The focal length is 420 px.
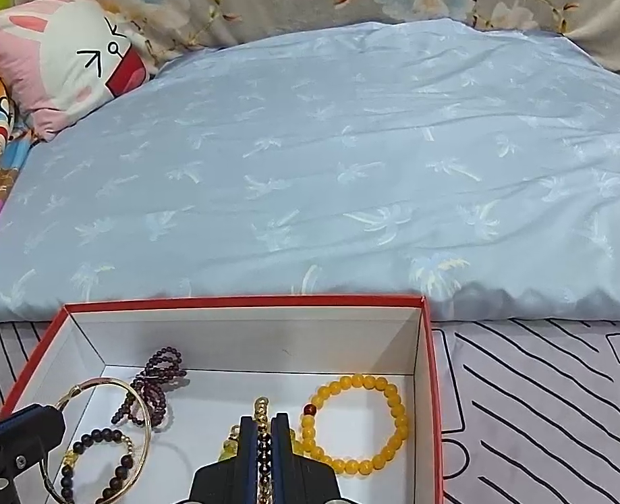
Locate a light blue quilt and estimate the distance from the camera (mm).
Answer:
(365, 158), 401 mm

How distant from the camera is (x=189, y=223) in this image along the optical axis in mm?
346

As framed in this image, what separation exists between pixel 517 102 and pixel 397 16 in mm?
468

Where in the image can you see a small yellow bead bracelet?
(358, 428)

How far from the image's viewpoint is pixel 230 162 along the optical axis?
16.86 inches

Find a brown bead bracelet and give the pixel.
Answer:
[102,468]

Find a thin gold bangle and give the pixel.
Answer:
[135, 401]

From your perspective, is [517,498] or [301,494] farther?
[517,498]

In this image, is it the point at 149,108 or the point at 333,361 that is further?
the point at 149,108

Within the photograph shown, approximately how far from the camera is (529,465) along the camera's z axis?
183 millimetres

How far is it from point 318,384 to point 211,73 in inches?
28.35

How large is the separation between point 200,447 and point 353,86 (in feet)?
1.793

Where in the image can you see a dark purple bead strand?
(162, 374)

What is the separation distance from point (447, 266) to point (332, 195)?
0.411ft

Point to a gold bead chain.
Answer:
(264,495)

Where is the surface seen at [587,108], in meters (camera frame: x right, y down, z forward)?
(0.437, -0.246, 0.526)

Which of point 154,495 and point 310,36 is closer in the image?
point 154,495

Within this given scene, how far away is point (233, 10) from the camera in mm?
850

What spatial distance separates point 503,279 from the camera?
0.253 meters

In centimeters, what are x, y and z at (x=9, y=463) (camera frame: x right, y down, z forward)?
(-10.4, 6.9, 10.3)

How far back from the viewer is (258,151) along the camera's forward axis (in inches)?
17.35

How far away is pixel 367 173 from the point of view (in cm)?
37.6

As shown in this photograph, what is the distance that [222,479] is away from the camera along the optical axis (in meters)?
0.083
